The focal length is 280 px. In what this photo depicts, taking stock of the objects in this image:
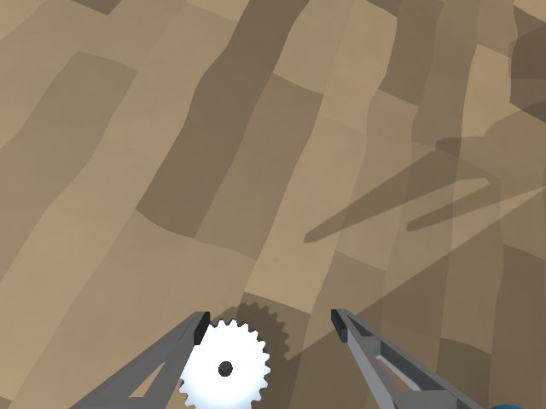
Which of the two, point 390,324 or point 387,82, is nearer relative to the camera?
point 390,324

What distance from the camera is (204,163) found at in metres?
0.211

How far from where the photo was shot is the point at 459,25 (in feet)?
1.038

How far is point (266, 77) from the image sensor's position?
24.5 cm

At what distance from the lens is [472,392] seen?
201mm

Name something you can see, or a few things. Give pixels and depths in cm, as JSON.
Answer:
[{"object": "gear", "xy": [233, 380], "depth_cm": 16.3}]

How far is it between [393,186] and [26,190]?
0.274 m

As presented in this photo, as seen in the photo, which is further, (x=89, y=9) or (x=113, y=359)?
(x=89, y=9)

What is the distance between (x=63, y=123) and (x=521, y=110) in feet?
1.417

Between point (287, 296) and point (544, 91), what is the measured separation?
14.71 inches

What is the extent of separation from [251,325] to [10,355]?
0.138 m

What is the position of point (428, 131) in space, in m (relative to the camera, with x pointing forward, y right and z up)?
(0.263, 0.149, 0.070)

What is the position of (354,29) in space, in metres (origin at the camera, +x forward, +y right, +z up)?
(0.283, 0.084, 0.180)

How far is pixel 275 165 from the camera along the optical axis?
222 mm

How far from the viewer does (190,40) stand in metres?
0.241

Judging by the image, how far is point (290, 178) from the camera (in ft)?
0.727

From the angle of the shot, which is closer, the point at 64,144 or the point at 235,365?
the point at 235,365

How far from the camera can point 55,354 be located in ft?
0.528
